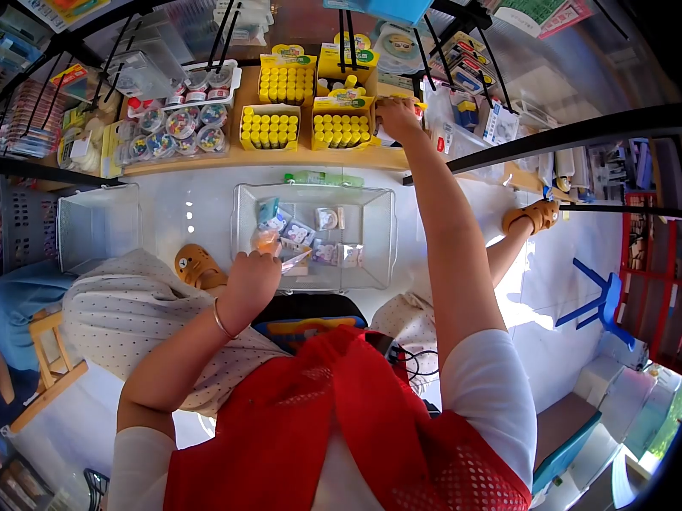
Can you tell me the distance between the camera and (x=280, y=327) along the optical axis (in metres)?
0.494

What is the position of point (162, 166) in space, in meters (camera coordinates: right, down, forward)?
(-0.442, -0.226, 0.518)

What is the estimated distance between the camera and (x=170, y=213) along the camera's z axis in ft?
1.989

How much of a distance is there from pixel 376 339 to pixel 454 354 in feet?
0.766

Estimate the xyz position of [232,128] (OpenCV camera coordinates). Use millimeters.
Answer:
(-256, -312, 545)

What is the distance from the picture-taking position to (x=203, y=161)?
21.46 inches

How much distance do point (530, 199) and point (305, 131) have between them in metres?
0.924

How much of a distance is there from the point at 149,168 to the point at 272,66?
393 mm

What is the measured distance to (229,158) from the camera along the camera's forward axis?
572 millimetres

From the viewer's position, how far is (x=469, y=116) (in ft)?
2.124

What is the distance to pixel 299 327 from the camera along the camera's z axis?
50.6 cm

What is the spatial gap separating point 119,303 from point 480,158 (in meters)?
0.650

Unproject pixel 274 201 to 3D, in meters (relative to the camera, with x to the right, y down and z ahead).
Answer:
(-0.166, -0.138, 0.643)

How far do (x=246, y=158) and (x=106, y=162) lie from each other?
1.335ft

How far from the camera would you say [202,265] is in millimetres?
606

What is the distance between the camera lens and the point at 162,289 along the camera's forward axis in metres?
0.368

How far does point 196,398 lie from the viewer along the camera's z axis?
323mm
